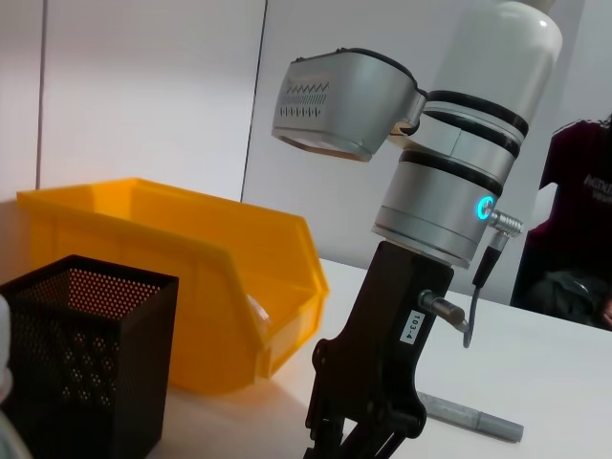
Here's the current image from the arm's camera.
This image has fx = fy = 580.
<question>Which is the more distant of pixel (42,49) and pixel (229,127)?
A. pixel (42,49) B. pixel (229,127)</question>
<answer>B</answer>
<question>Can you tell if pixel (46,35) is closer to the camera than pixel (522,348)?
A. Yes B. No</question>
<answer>A</answer>
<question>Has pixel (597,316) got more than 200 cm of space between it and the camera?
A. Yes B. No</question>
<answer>B</answer>
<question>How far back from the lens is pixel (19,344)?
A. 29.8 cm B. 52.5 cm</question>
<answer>A</answer>
